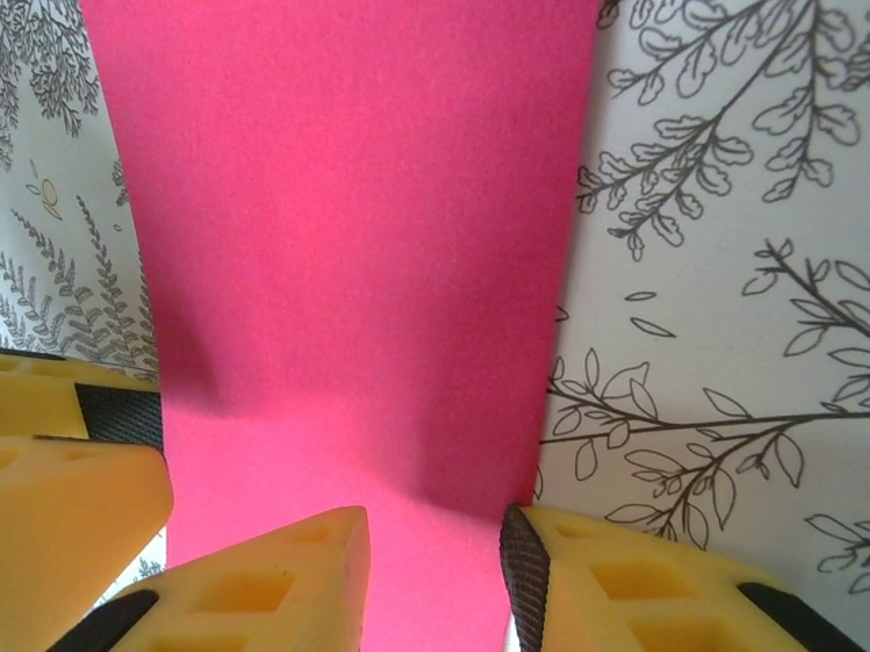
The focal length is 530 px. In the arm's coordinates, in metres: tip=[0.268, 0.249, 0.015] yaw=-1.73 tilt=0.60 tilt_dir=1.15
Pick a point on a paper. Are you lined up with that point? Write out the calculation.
Paper: pixel (708, 421)
Where the gripper would land, going straight down: (458, 514)
Gap right in the image ≈ 0.038 m
Gap up in the image ≈ 0.027 m
Image right, in the arm's axes = (cos(yaw), sin(yaw)) = (cos(-1.73), sin(-1.73)) = (-0.159, -0.987)
Image up, in the arm's axes = (-sin(yaw), cos(yaw)) = (0.987, -0.159)
Move = gap right × image right + gap up × image up = 0.038 × (-0.159, -0.987) + 0.027 × (0.987, -0.159) = (0.021, -0.042) m
Goal = tip + move = (0.268, 0.249) + (0.021, -0.042) = (0.289, 0.207) m
Distance to move = √(0.021² + (-0.042)²) = 0.047 m
Lined up (within 0.02 m)? 0.047 ≥ 0.02, so no
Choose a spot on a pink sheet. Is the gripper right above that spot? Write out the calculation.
Pink sheet: pixel (348, 169)
Where the gripper would land, going straight down: (458, 514)
Gap right in the image ≈ -0.019 m
Gap up in the image ≈ 0.061 m
Image right, in the arm's axes = (cos(yaw), sin(yaw)) = (cos(-1.73), sin(-1.73)) = (-0.159, -0.987)
Image up, in the arm's axes = (-sin(yaw), cos(yaw)) = (0.987, -0.159)
Move = gap right × image right + gap up × image up = -0.019 × (-0.159, -0.987) + 0.061 × (0.987, -0.159) = (0.063, 0.009) m
Goal = tip + move = (0.268, 0.249) + (0.063, 0.009) = (0.331, 0.258) m
Distance to move = √(0.063² + 0.009²) = 0.064 m
Lined up (within 0.02 m)? 0.064 ≥ 0.02, so no
